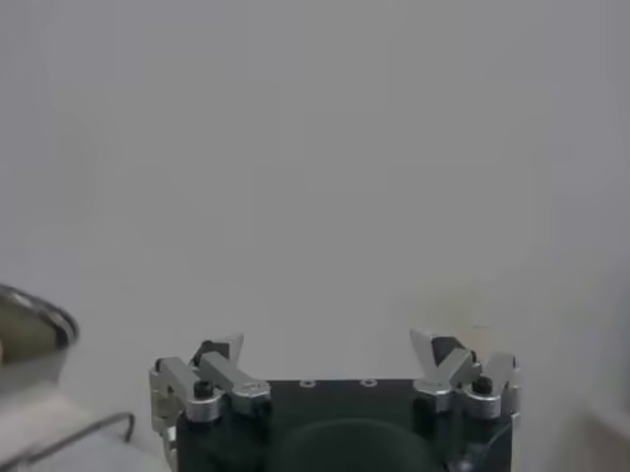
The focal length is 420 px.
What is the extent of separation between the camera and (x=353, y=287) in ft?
2.067

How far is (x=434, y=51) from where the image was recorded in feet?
2.164

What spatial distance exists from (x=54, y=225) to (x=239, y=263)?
0.311 meters

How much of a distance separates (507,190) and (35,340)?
0.623 metres

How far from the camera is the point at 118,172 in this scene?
672 millimetres

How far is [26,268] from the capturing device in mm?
667

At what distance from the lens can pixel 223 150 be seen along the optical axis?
0.664m

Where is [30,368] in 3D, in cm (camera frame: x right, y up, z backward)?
(-18.9, -8.8, -27.3)

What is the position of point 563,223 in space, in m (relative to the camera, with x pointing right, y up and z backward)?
(0.365, 0.018, -0.623)

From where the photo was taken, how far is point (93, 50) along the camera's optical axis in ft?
2.272

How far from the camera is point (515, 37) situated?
653 mm

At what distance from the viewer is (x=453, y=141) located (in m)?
0.644

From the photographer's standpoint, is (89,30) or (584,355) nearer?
(584,355)

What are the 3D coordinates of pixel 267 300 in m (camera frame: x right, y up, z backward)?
(-0.072, -0.098, -0.637)

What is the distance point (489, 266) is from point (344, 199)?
0.770 ft

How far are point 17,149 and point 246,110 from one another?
1.275 feet

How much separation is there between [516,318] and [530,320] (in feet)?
0.066

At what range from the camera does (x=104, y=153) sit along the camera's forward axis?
676 millimetres

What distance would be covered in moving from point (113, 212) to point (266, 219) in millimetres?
247
